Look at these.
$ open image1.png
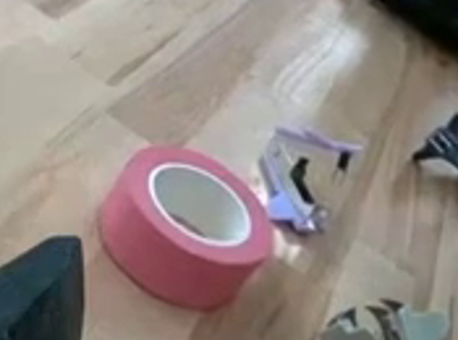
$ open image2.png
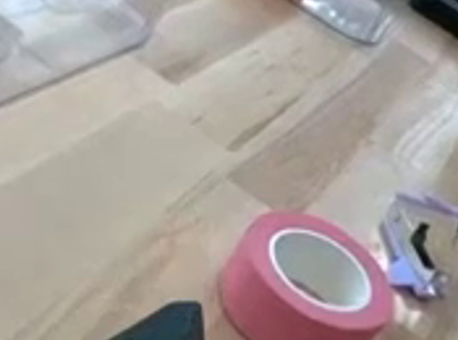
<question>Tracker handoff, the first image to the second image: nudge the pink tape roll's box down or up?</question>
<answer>Down.</answer>
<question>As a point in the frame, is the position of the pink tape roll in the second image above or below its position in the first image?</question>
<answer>Below.</answer>
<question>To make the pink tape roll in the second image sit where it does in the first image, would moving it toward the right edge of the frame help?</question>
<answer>No.</answer>
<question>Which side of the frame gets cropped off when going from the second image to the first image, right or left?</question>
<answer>Left.</answer>
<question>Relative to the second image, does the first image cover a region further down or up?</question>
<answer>Down.</answer>
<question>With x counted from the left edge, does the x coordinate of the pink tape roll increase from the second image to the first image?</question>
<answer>No.</answer>
